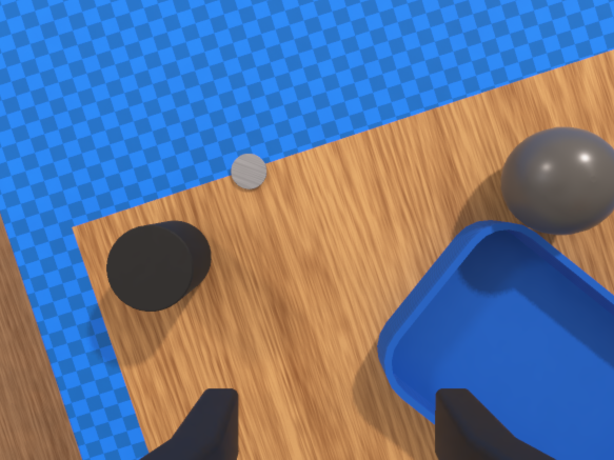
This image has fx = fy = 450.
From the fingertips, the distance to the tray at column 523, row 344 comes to 18.6 centimeters.
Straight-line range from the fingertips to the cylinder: 13.2 centimeters.
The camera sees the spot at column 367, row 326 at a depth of 26.7 centimeters.
